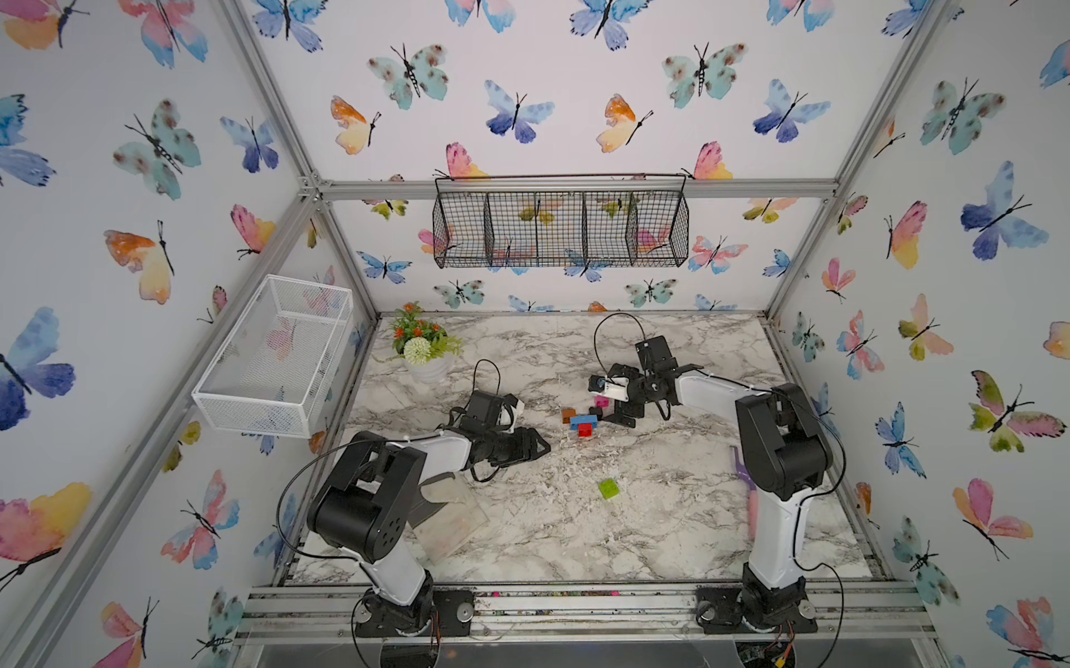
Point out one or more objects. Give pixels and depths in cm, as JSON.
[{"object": "green lego brick", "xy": [609, 489], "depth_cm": 89.2}, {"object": "aluminium front rail", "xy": [874, 610], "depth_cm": 76.6}, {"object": "white mesh basket", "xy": [281, 350], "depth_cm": 88.8}, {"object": "black wire basket", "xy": [501, 220], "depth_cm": 99.9}]
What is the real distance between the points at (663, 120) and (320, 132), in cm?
71.2
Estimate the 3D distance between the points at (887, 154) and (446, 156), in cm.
91.0
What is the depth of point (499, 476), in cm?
92.2
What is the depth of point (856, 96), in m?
0.825
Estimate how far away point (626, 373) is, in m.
0.928
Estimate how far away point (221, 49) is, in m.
0.709
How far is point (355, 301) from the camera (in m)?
1.183
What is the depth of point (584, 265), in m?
1.150
